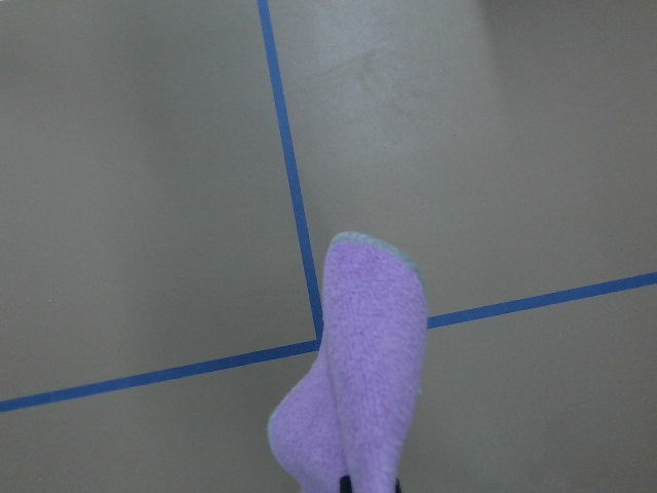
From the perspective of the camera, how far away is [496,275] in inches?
16.89

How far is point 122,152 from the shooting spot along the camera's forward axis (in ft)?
1.505

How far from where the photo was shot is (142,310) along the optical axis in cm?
44.3

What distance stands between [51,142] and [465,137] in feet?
1.310

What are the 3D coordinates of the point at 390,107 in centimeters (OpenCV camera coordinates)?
(5.8, -13.0, 45.0)

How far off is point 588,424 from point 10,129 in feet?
1.991

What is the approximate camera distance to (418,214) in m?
0.438

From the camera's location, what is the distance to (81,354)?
442 millimetres

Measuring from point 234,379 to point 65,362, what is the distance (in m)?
0.161

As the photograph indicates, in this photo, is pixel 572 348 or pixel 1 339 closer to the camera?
pixel 572 348

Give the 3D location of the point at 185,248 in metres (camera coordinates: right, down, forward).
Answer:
(-0.136, 0.003, 0.447)

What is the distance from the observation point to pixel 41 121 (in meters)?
0.466

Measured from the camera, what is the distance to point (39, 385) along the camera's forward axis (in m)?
0.442

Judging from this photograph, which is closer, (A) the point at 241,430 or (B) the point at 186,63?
(A) the point at 241,430

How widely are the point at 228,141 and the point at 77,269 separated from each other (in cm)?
18.8

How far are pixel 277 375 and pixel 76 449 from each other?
0.198 meters

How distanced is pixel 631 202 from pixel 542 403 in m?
0.198

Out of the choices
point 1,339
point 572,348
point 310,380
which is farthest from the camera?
point 1,339

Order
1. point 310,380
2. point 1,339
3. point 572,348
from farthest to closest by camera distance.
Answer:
point 1,339
point 572,348
point 310,380

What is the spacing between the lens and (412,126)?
447mm

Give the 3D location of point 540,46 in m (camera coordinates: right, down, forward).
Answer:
(0.199, -0.187, 0.448)

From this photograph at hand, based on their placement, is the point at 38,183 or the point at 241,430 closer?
the point at 241,430

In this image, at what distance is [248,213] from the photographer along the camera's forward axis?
44.7 cm
